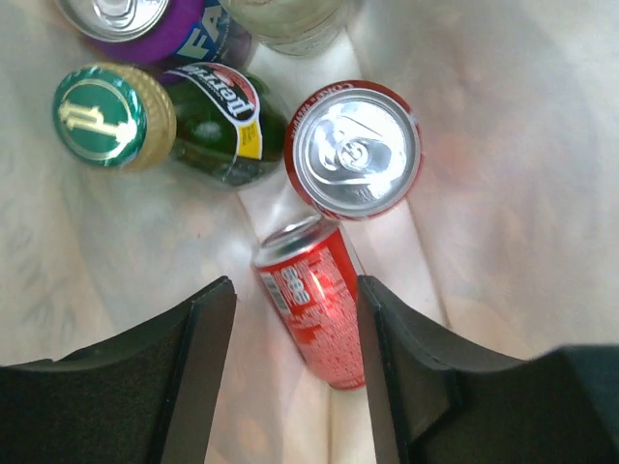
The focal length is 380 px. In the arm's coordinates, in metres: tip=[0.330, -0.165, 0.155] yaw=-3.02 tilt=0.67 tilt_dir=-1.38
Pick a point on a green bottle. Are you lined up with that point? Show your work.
Green bottle: at (209, 116)
Where the gripper would land if it went straight down: (307, 240)
Error right in the image ≈ -0.030 m
Error up in the image ≈ 0.064 m
Image right, in the arm's axes = (cos(yaw), sin(yaw)) = (cos(-3.02), sin(-3.02)) = (-0.993, -0.121)
Image up, in the arm's axes = (-sin(yaw), cos(yaw)) = (0.121, -0.993)
Move = error right · image right + error up · image up = -0.030 · (-0.993, -0.121) + 0.064 · (0.121, -0.993) = (0.038, -0.060) m
Target = tip + move = (0.330, -0.165) + (0.038, -0.060) = (0.368, -0.225) m
Length of the move = √(0.038² + (-0.060)²) = 0.071 m
Lined up (within 0.02 m)? 0.071 ≥ 0.02, so no
